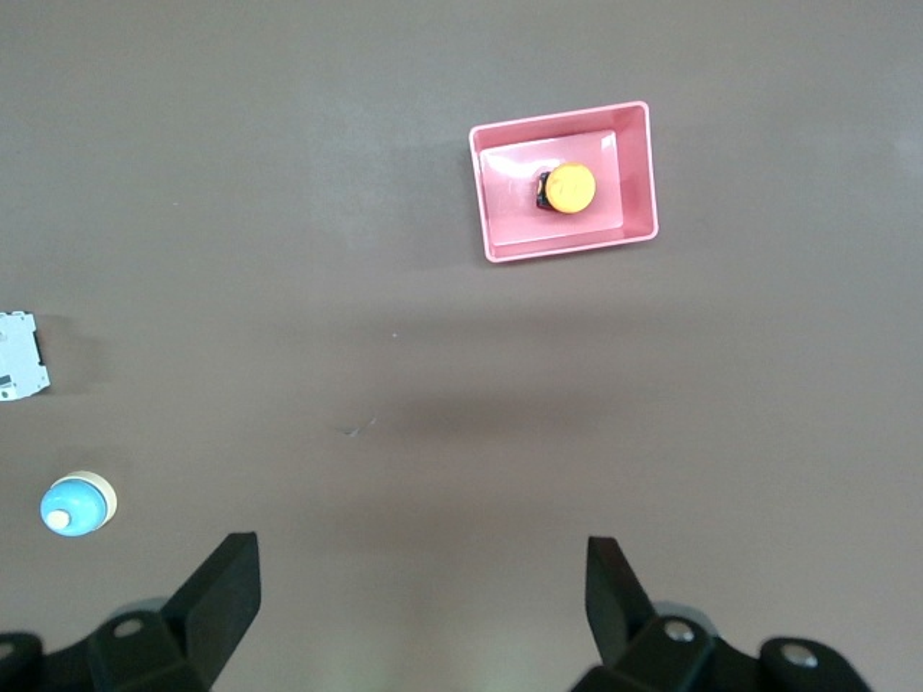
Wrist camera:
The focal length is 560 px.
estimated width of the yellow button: 3.9 cm
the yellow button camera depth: 44.2 cm
